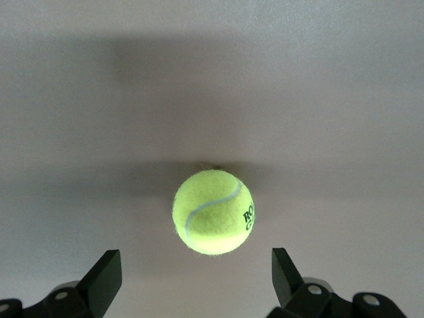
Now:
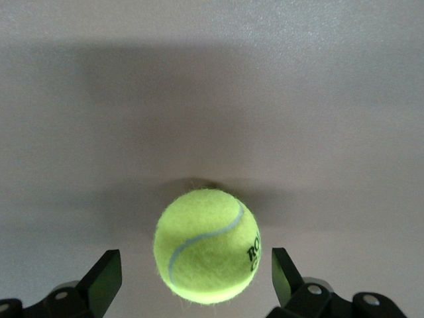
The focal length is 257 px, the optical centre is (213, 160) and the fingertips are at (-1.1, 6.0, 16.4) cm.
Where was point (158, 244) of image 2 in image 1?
[176, 210]
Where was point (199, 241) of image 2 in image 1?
[207, 206]
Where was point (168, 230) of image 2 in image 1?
[184, 200]
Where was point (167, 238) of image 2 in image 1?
[183, 205]
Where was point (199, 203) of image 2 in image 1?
[207, 179]
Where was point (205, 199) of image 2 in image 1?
[211, 176]
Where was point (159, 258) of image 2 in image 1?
[178, 220]
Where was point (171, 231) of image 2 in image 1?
[187, 200]
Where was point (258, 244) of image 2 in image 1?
[252, 210]
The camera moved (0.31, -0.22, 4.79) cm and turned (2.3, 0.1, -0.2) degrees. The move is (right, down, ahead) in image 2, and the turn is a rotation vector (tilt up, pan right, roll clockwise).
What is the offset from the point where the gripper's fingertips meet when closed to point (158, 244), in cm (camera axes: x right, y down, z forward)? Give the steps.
In image 1: (176, 210)
Lens distortion: small
With the camera's turn undone = (176, 210) rotated by (-2.3, -0.1, 0.2) degrees = (175, 221)
Disparity in y = 221 - 244 = -23 px
Pixels from centre = 221 - 160 = 61 px
Depth = (focal length * move down - pixels from centre * move ahead) / disparity = (257 * (-0.22) - 61 * 4.79) / (-23) = (-56.54 - 292.19) / (-23) = -348.73 / (-23) = 15.2 cm
Right of the camera = (x - centre x) * depth / focal length = (158 - 213) * 15.2 / 257 = -3.3 cm
Down from the camera = (y - centre y) * depth / focal length = (244 - 160) * 15.2 / 257 = 5.0 cm
Offset = (right, down, depth) - fingertips = (-3.3, 5.0, 15.2) - (-1.1, 6.0, 16.4) = (-2.2, -1.0, -1.2) cm
Between the fingers? maybe
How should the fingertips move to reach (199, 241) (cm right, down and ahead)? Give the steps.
In image 1: (207, 206)
Lens distortion: small
With the camera's turn undone = (207, 206) rotated by (-2.3, -0.1, 0.2) degrees = (206, 217)
Disparity in y = 217 - 241 = -24 px
Pixels from centre = 217 - 160 = 57 px
Depth = (focal length * move down - pixels from centre * move ahead) / disparity = (257 * (-0.22) - 57 * 4.79) / (-24) = (-56.54 - 273.03) / (-24) = -329.57 / (-24) = 13.7 cm
Right of the camera = (x - centre x) * depth / focal length = (199 - 213) * 13.7 / 257 = -0.7 cm
Down from the camera = (y - centre y) * depth / focal length = (241 - 160) * 13.7 / 257 = 4.3 cm
Offset = (right, down, depth) - fingertips = (-0.7, 4.3, 13.7) - (-1.1, 6.0, 16.4) = (0.4, -1.7, -2.7) cm
Between the fingers? no
